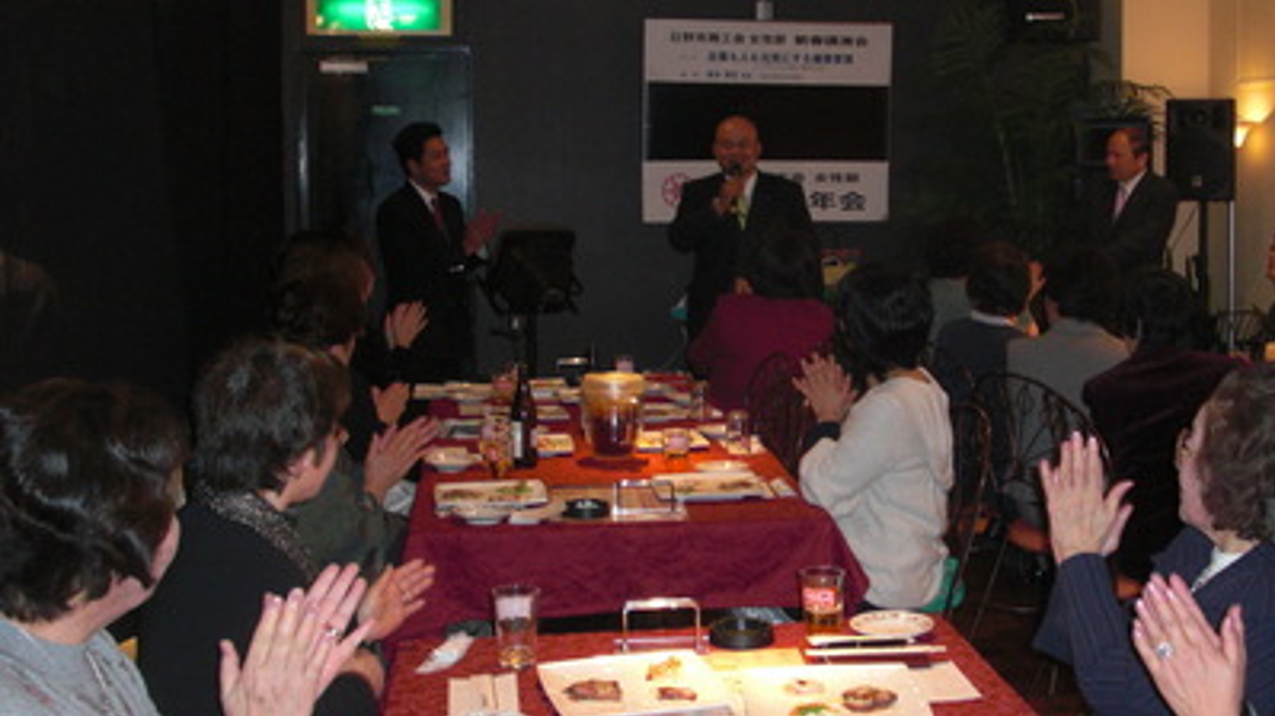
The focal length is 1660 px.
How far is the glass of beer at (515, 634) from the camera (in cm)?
270.9
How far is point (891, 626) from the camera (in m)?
2.96
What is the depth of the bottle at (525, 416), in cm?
449.6
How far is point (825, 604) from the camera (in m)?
2.89
